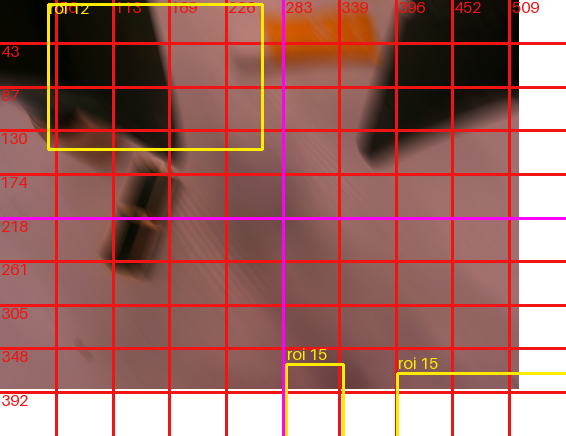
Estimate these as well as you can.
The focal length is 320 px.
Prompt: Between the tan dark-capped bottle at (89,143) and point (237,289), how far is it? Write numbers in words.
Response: five inches

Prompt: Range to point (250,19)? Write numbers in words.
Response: ten inches

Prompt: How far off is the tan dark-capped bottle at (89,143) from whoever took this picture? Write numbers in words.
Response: eight inches

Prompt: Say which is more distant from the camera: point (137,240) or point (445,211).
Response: point (445,211)

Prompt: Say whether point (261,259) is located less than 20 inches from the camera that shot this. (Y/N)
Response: Y

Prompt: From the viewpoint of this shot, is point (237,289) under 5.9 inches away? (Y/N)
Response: N

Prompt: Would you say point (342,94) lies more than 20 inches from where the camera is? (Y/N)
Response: N

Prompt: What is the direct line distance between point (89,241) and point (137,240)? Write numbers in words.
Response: two inches

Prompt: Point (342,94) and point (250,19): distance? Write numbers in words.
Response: four inches

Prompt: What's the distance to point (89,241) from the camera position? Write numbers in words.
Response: nine inches

